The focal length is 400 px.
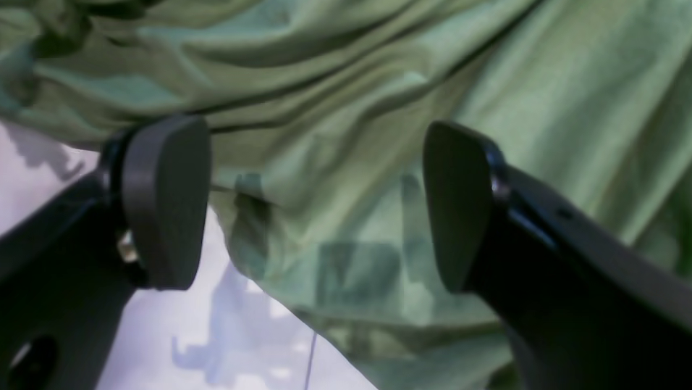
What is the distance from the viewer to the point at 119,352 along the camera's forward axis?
0.218 metres

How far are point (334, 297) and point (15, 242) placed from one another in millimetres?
157

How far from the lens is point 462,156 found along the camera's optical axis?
0.090 m

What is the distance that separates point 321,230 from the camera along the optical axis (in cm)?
20.5

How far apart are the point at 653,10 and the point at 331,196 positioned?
0.157 metres

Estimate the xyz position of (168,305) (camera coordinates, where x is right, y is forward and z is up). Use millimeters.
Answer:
(-99, 214, -61)

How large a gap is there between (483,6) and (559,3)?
0.101ft

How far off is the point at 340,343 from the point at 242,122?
4.86 inches

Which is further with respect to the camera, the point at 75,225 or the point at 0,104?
the point at 0,104

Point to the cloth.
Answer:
[399,56]

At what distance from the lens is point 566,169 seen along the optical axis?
17.4 cm

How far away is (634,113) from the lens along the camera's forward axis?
16.8 centimetres

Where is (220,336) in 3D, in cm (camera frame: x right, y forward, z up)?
(-6.9, 21.4, -7.7)

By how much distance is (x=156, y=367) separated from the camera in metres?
0.218

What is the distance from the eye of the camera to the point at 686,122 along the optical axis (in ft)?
0.546

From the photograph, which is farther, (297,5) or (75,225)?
(297,5)

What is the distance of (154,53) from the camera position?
180 mm
